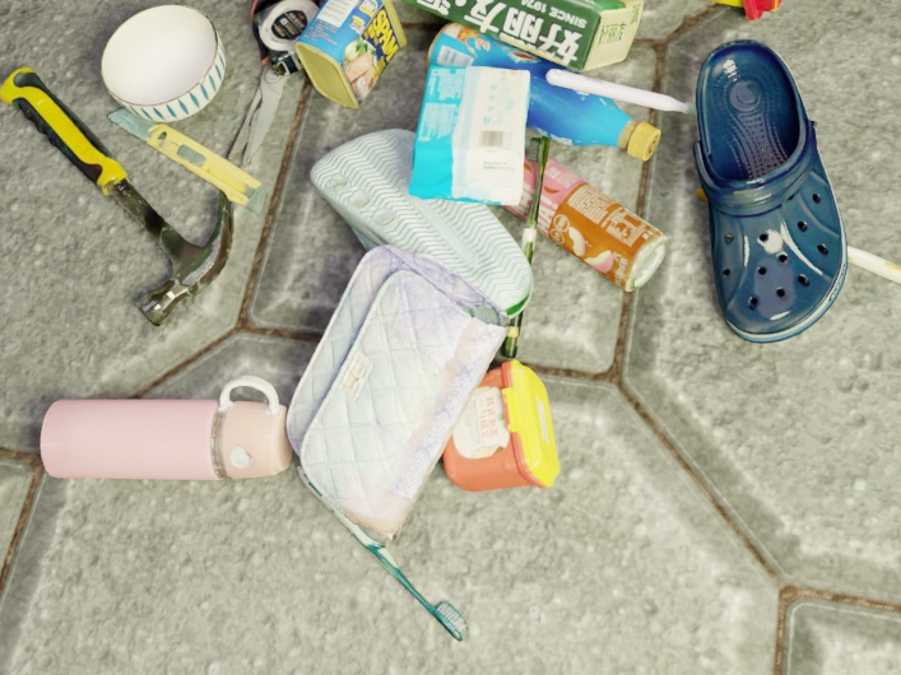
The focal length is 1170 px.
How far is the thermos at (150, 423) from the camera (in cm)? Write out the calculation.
Opposite edges: (39, 444), (285, 423)
Real size across the line of sight: about 20.1 cm
Size in pixels = sqrt((285 - 39)^2 + (444 - 423)^2) = 247 px
Depth = focal length * real size / size in pixels = 1170 * 20.1 / 247 = 95.2 cm
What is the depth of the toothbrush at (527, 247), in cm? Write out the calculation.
Opposite edges: (546, 137), (507, 360)
Real size across the line of sight: about 18.7 cm
Size in pixels = sqrt((546 - 507)^2 + (360 - 137)^2) = 226 px
Depth = focal length * real size / size in pixels = 1170 * 18.7 / 226 = 96.8 cm
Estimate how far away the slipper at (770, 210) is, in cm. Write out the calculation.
Opposite edges: (743, 39), (789, 338)
Real size across the line of sight: about 24.1 cm
Size in pixels = sqrt((789 - 743)^2 + (338 - 39)^2) = 303 px
Depth = focal length * real size / size in pixels = 1170 * 24.1 / 303 = 93.1 cm
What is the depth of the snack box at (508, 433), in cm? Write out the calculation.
Opposite edges: (504, 360), (504, 488)
Real size across the line of sight: about 10.0 cm
Size in pixels = 488 - 360 = 128 px
Depth = focal length * real size / size in pixels = 1170 * 10.0 / 128 = 91.4 cm
